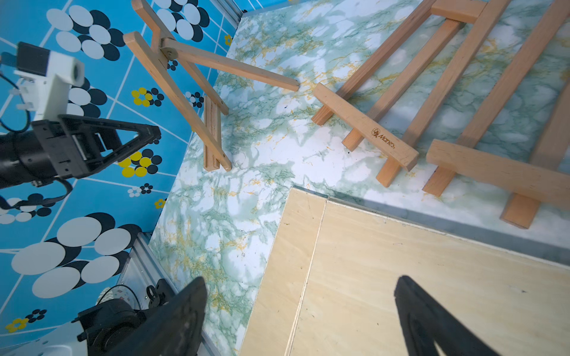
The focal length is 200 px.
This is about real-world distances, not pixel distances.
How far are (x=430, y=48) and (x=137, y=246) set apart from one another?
833 mm

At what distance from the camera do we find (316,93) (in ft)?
1.055

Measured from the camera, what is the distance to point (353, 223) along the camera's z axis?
0.273 m

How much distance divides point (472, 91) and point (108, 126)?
0.468m

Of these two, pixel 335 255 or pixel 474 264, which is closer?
pixel 474 264

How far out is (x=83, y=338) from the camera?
0.308 metres

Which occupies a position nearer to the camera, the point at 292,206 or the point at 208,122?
the point at 292,206

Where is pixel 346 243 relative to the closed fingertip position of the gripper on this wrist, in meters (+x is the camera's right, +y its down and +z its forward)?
(0.068, 0.038, 0.177)

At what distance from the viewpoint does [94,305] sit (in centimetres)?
58.6

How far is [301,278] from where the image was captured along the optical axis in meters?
0.300

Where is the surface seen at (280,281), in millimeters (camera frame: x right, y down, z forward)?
(-25, 159, 315)

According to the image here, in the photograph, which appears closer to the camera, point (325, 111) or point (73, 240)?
point (325, 111)

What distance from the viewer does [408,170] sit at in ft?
0.793

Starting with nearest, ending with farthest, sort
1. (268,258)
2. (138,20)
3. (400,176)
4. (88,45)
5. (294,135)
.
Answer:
(400,176), (268,258), (294,135), (88,45), (138,20)

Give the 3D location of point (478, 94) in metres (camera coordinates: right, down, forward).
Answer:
(0.234, -0.096, 0.256)

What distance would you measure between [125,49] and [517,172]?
764 millimetres

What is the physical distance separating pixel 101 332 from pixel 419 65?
0.618 meters

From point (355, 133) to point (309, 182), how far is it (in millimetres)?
104

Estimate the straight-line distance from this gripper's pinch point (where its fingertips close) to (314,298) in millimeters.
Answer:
217

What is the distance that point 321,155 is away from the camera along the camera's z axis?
344mm

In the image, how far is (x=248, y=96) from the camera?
0.487 meters

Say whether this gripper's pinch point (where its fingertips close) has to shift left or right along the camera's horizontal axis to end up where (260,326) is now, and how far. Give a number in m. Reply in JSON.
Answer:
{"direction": "left", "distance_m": 0.057}

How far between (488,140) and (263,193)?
33.6 centimetres

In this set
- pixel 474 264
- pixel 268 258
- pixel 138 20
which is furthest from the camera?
pixel 138 20

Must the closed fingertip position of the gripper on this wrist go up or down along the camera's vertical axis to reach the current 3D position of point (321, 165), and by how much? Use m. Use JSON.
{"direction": "up", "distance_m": 0.065}

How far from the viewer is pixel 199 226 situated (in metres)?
0.462

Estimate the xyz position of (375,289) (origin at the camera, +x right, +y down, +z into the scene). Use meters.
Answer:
(0.097, 0.131, 0.243)
